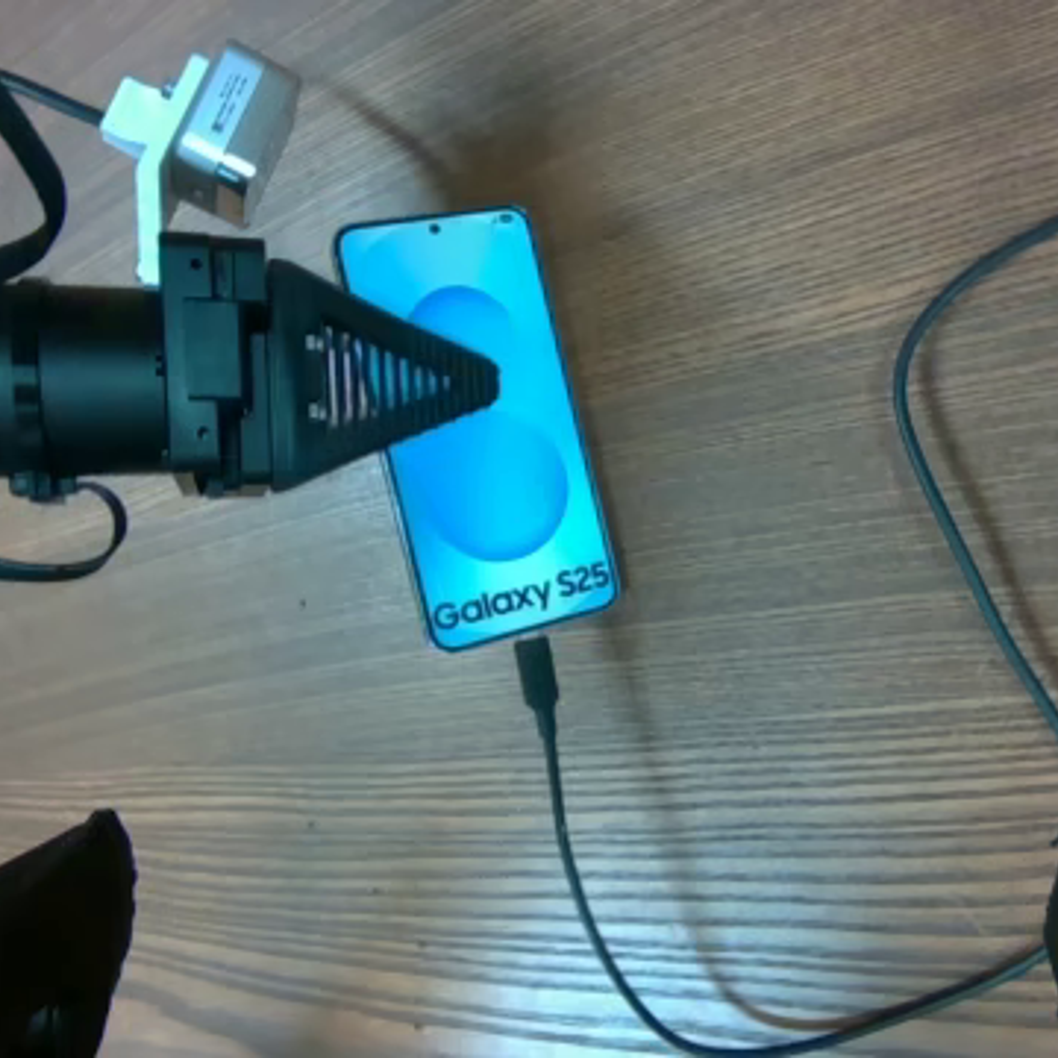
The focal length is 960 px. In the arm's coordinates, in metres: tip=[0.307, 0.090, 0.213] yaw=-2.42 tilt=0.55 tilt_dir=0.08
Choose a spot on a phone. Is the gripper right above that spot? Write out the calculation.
Phone: at (495, 486)
Where the gripper would land: (915, 569)
Gap right in the picture ≈ -0.140 m
Gap up in the picture ≈ 0.022 m
Picture right, in the arm's axes = (cos(yaw), sin(yaw)) = (cos(-2.42), sin(-2.42)) = (-0.751, -0.661)
Picture up, in the arm's axes = (-sin(yaw), cos(yaw)) = (0.661, -0.751)
Move = gap right · picture right + gap up · picture up = -0.140 · (-0.751, -0.661) + 0.022 · (0.661, -0.751) = (0.120, 0.076) m
Target = tip + move = (0.307, 0.090) + (0.120, 0.076) = (0.427, 0.166) m
Length of the move = √(0.120² + 0.076²) = 0.142 m
Lined up (within 0.02 m)? 0.142 ≥ 0.02, so no
